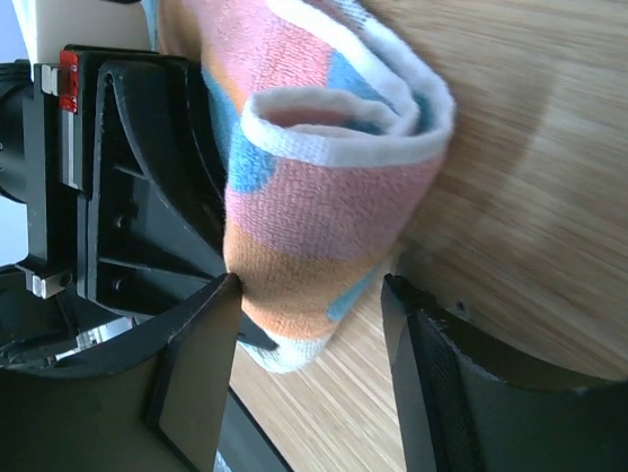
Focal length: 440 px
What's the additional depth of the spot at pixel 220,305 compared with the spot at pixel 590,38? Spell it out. Thirty-seven millimetres.
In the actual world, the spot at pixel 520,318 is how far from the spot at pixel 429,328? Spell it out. Thirty-two millimetres.
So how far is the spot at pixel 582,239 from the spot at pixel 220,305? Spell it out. Ninety-one millimetres.
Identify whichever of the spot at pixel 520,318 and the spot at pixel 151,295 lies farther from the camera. The spot at pixel 151,295.
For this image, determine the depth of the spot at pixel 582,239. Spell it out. Ninety-seven millimetres.
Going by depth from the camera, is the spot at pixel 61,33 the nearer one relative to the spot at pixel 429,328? No.
